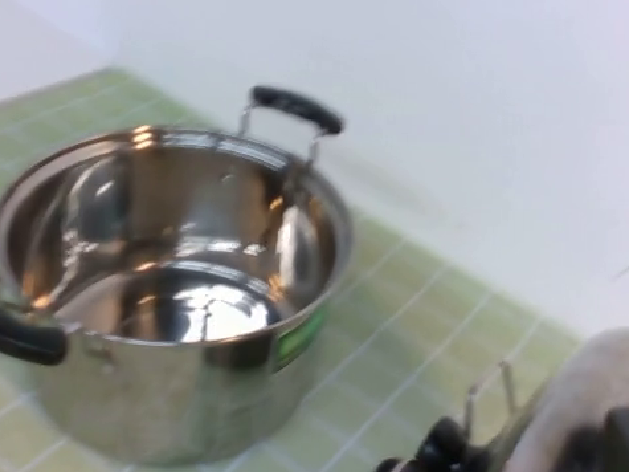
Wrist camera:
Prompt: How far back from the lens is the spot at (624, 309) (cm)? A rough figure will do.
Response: I'd say 64 centimetres.

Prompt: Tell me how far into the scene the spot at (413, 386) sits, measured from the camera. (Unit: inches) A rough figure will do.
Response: It's roughly 23 inches from the lens.

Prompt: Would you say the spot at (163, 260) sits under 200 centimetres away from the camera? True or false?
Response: True

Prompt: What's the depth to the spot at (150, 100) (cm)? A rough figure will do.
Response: Somewhere near 82 centimetres.

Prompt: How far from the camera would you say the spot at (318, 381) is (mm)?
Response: Roughly 588 millimetres from the viewpoint.

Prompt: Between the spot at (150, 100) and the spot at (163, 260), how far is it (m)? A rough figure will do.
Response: Looks like 0.24 metres.

